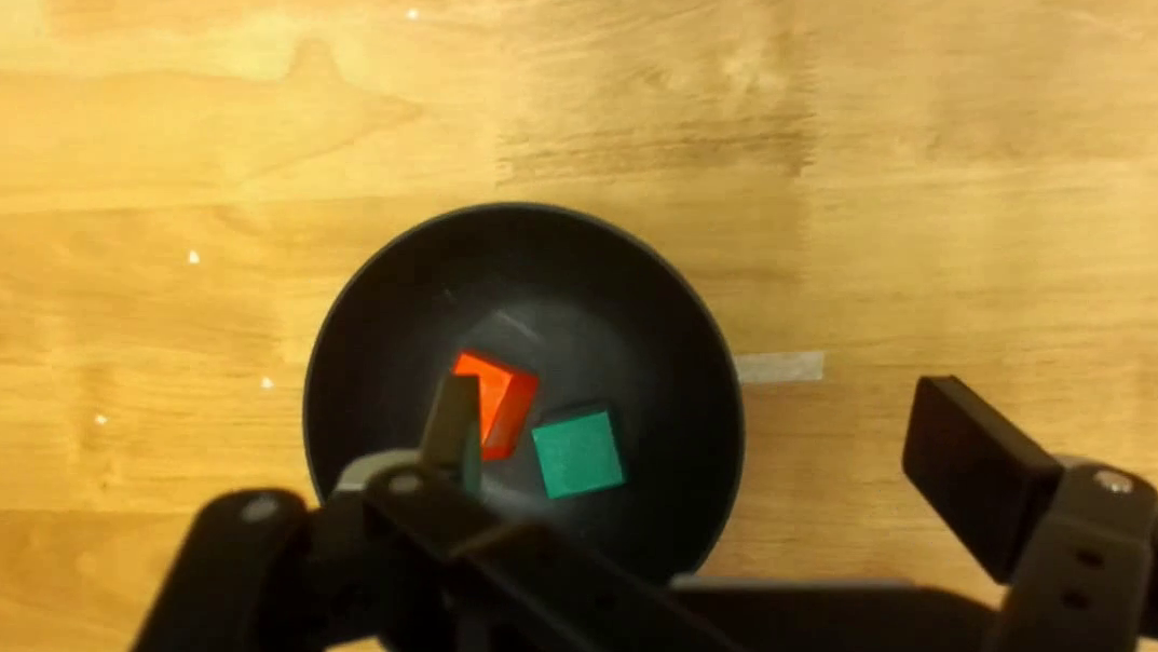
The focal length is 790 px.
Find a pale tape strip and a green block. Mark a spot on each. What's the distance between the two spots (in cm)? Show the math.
Pale tape strip: pixel (782, 368), depth ~ 34.5 cm
Green block: pixel (579, 453), depth ~ 33.7 cm
Offset in the image plane ~ 9.6 cm
Depth offset = 34.5 - 33.7 = 0.8 cm
Distance = sqrt(offset in the image plane**2 + depth offset**2) = sqrt(9.6**2 + 0.8**2) = 9.6 cm
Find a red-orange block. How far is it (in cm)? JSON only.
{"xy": [516, 412], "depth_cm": 34.9}
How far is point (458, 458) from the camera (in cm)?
12.4
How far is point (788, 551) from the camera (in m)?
0.355
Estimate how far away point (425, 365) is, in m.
0.360
